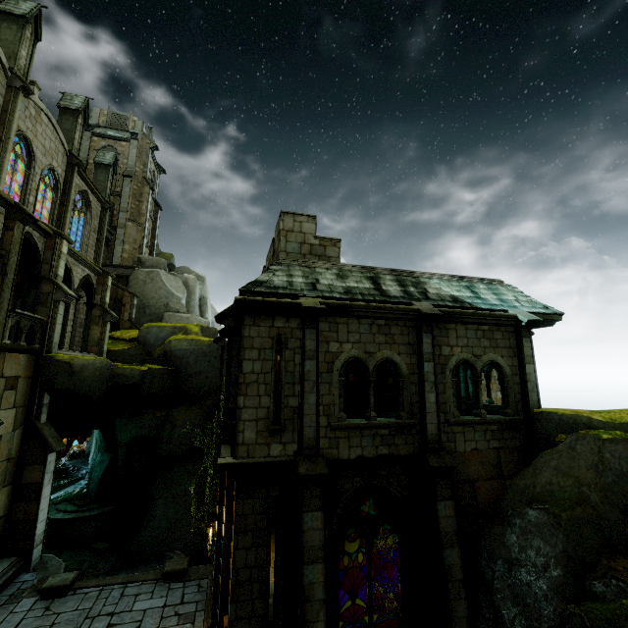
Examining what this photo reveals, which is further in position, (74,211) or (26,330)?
(74,211)

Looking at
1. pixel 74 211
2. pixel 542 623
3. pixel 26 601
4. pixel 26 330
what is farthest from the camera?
pixel 74 211

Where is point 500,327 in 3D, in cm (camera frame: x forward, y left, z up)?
(1083, -645, -46)

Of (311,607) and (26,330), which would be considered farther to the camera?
(26,330)

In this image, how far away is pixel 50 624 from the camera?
984 centimetres

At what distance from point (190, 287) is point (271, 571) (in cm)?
2800

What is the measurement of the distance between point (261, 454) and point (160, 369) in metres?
14.0

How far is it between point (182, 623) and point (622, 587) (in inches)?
460

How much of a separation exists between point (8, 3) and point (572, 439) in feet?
100

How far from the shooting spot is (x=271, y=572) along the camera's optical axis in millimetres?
12141

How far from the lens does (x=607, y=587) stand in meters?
5.89

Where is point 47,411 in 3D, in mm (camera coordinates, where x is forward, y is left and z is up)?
(14031, 11905, -4363)

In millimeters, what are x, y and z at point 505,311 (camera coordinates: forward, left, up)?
(11164, -6821, 87)

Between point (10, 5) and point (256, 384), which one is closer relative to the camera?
point (256, 384)

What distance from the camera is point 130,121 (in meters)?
33.0

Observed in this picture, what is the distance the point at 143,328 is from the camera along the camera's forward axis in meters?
22.4

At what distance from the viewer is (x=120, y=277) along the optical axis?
2873cm

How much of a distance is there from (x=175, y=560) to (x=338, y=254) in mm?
13645

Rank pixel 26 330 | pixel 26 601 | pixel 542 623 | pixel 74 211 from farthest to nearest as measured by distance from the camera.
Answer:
pixel 74 211
pixel 26 330
pixel 26 601
pixel 542 623

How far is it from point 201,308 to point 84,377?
22237mm

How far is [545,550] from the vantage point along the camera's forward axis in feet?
23.1

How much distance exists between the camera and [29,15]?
1614 centimetres

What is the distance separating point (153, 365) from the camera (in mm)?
20109
